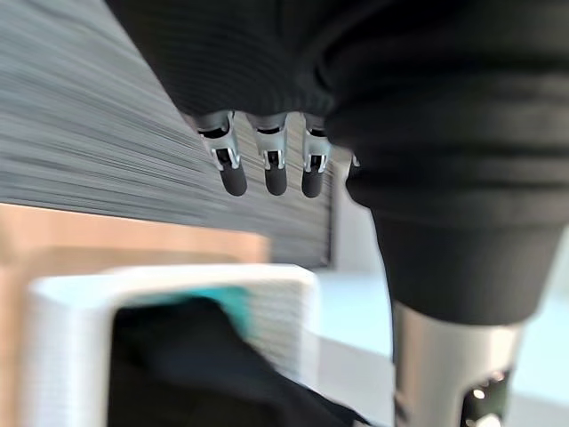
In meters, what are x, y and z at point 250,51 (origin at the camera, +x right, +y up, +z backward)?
(-0.010, 0.041, -0.065)

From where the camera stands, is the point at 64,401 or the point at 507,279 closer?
the point at 507,279

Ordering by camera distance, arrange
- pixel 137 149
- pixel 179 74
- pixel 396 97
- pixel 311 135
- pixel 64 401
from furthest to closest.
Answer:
pixel 137 149 → pixel 64 401 → pixel 311 135 → pixel 179 74 → pixel 396 97

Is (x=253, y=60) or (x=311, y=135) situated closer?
(x=253, y=60)

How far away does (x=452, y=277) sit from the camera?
65 millimetres

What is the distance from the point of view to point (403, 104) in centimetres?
5.5

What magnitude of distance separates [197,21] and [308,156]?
0.364ft

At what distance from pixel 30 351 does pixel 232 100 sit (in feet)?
0.985

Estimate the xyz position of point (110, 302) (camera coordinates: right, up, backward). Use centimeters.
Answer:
(-15.0, -6.7, -22.3)

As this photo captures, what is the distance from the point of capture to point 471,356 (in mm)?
71

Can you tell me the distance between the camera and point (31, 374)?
0.755 feet

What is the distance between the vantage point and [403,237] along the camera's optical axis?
0.070m

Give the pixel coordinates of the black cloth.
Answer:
(177, 366)

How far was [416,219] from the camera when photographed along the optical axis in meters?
0.064

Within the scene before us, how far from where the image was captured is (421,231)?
65 mm

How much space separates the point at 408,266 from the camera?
0.072 m

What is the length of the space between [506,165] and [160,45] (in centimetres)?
8.4

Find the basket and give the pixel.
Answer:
[284, 294]

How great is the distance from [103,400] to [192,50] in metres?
0.269
